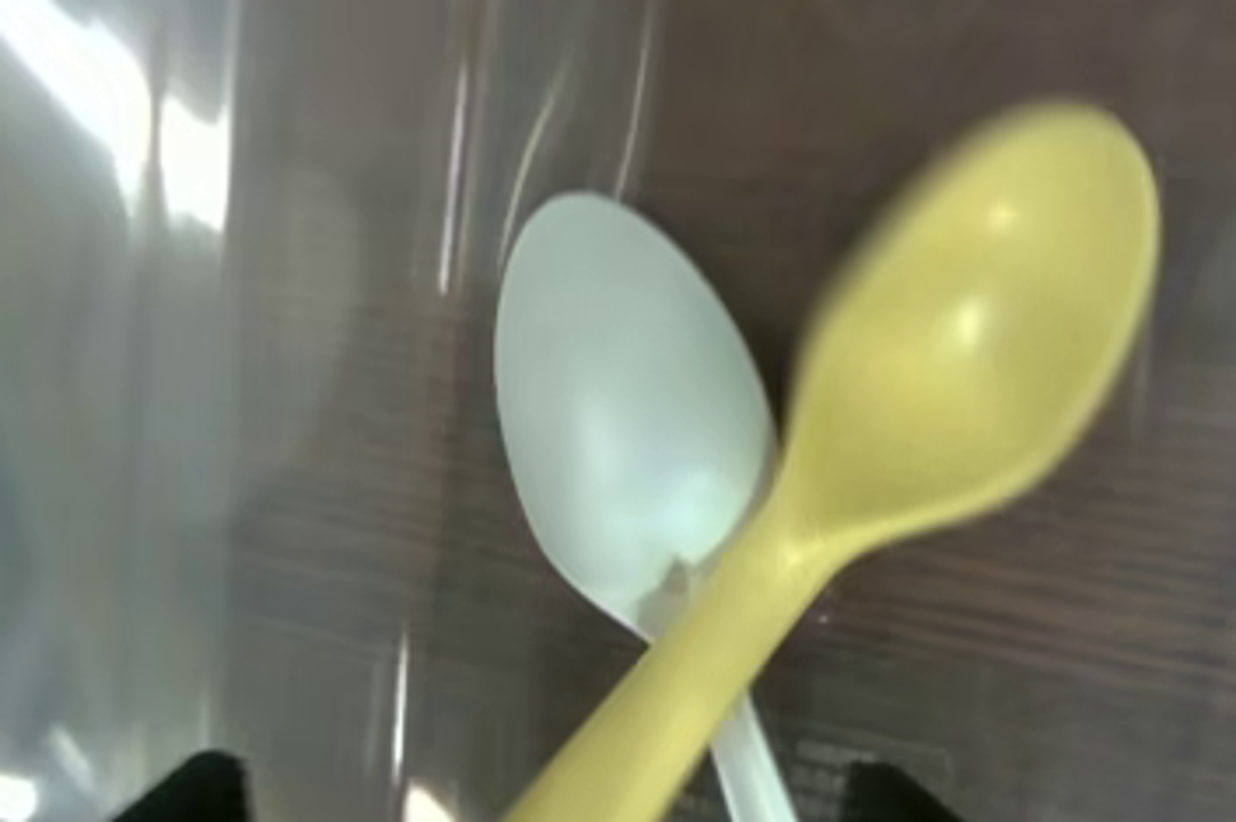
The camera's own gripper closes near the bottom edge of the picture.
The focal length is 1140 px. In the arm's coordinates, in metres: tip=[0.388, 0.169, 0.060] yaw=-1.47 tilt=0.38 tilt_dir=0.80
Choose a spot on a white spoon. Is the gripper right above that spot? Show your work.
White spoon: at (635, 411)
Going straight down, the gripper lands at: (656, 595)
Error right in the image ~ -0.005 m
Error up in the image ~ 0.025 m
Image right, in the arm's axes = (cos(yaw), sin(yaw)) = (cos(-1.47), sin(-1.47)) = (0.101, -0.995)
Image up, in the arm's axes = (-sin(yaw), cos(yaw)) = (0.995, 0.101)
Move = error right * image right + error up * image up = -0.005 * (0.101, -0.995) + 0.025 * (0.995, 0.101) = (0.024, 0.008) m
Target = tip + move = (0.388, 0.169) + (0.024, 0.008) = (0.412, 0.177) m
Length of the move = sqrt(0.024**2 + 0.008**2) = 0.025 m
Lined up (within 0.02 m)? 0.025 >= 0.02, so no
